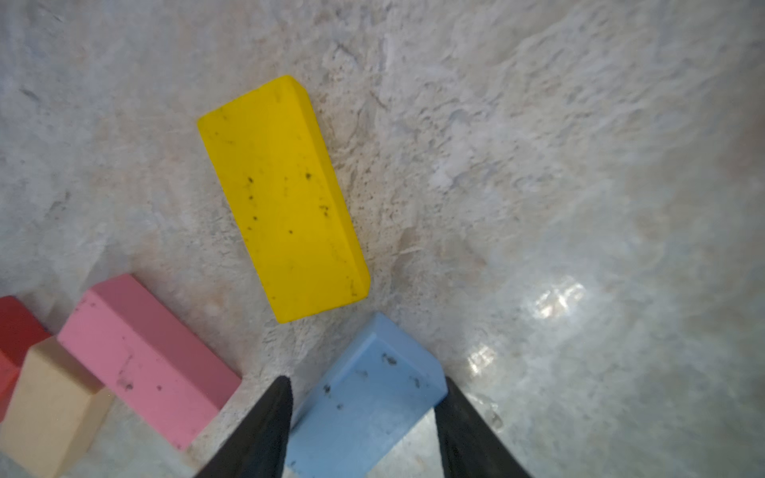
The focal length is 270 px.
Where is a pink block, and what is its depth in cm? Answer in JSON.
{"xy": [144, 359], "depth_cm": 9.4}
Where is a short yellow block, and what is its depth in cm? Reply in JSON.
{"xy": [281, 198], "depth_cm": 7.5}
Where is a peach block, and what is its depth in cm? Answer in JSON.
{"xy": [50, 405], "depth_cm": 10.6}
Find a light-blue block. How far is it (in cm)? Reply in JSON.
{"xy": [373, 397], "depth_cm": 8.2}
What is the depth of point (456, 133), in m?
0.079
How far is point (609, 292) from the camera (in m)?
0.083
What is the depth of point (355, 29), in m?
0.077
